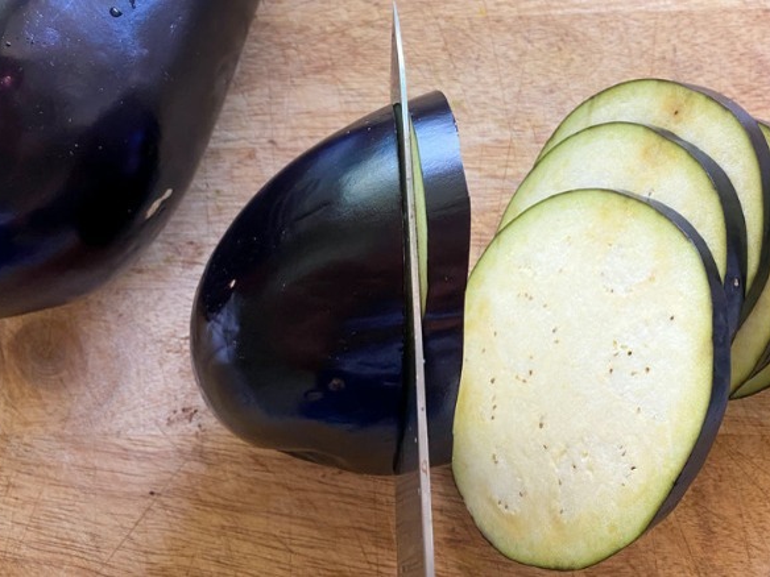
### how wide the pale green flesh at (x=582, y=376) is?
0.066 m

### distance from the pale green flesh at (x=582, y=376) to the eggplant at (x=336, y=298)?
0.068 m

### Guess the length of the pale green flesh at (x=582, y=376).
0.101 m

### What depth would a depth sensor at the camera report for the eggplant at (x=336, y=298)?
0.395 m

